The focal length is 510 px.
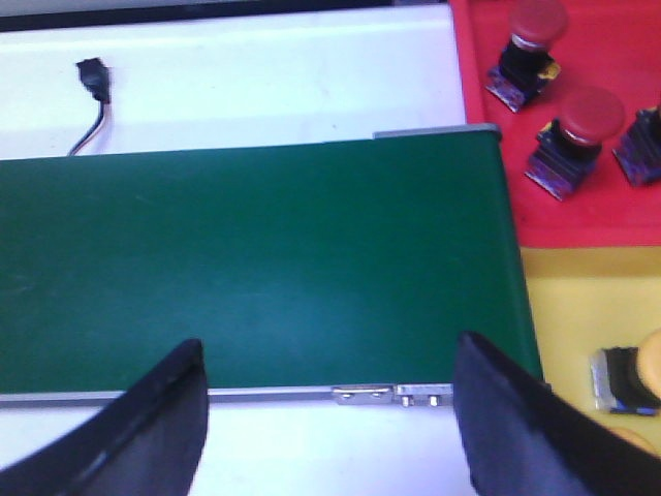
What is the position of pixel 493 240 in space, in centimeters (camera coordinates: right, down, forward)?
(9.4, 0.2, 28.8)

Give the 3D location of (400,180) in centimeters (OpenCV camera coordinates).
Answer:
(4.4, -3.4, 30.5)

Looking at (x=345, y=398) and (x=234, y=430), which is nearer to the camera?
(x=345, y=398)

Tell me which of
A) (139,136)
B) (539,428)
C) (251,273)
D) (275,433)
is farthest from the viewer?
(139,136)

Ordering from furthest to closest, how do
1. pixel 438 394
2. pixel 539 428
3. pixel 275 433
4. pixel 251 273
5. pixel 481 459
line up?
1. pixel 275 433
2. pixel 251 273
3. pixel 438 394
4. pixel 481 459
5. pixel 539 428

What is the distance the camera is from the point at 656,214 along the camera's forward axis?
354 mm

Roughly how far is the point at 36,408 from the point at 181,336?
139 mm

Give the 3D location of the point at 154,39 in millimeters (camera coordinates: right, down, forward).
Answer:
(-151, -172, 449)

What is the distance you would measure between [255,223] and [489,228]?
135 mm

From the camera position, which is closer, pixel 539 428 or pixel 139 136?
pixel 539 428

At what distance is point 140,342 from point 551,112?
0.332 meters

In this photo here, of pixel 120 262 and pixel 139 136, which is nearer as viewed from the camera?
pixel 120 262

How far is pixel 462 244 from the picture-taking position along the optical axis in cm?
28.8

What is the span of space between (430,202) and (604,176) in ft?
0.511

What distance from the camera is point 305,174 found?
31.1 cm

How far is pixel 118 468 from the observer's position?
0.069 metres

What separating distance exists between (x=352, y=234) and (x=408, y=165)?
5.5 cm

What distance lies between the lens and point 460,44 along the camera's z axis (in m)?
0.386

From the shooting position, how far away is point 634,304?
1.092 feet

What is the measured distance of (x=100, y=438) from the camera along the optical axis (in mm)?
74

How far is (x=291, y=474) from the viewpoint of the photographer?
1.024 ft

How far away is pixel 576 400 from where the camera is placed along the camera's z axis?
1.033 feet

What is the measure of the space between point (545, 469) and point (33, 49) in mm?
521
